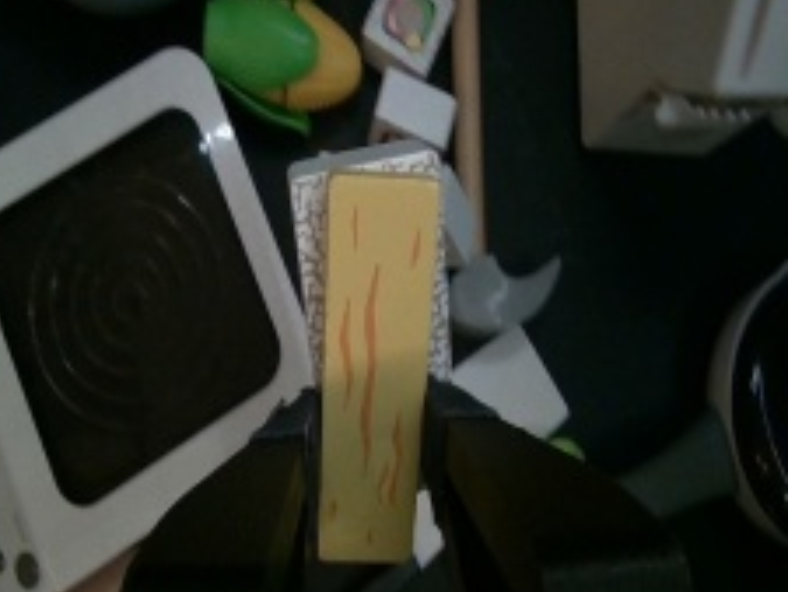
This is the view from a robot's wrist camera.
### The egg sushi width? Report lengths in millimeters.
24 millimetres.

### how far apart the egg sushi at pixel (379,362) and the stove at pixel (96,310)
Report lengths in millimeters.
195 millimetres.

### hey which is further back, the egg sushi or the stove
The stove.

